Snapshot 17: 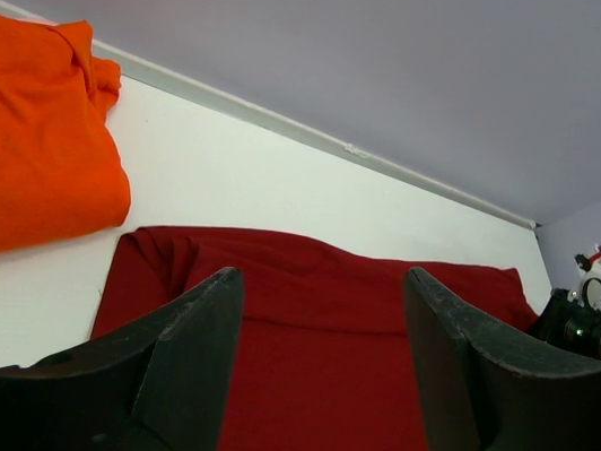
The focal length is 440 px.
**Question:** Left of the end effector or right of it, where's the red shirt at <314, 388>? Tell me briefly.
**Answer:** From what I can see, left.

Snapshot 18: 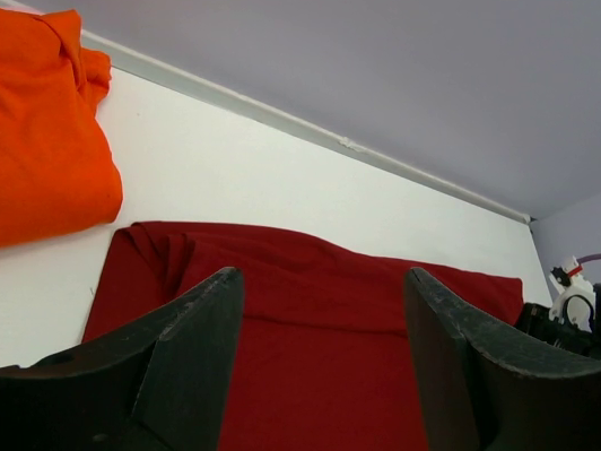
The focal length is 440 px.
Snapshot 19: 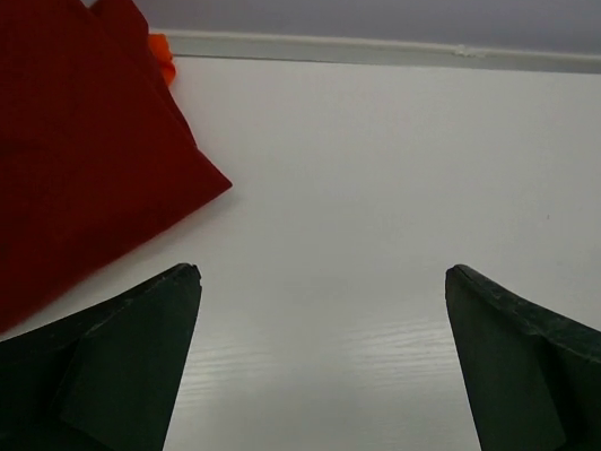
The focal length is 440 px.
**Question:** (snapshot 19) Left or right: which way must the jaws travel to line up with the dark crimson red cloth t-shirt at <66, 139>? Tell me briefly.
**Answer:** Left, as far as I can tell.

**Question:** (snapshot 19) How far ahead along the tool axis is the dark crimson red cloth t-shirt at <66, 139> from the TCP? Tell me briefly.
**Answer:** Estimated 17.7 centimeters.

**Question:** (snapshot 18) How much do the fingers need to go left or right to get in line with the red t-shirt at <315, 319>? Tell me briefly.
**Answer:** About 2.1 centimeters left, I think.

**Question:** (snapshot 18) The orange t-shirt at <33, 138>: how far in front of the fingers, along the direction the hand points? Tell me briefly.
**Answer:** Roughly 17.0 centimeters ahead of the tips.

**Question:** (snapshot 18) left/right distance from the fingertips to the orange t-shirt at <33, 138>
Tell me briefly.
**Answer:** It's 21.9 centimeters left.

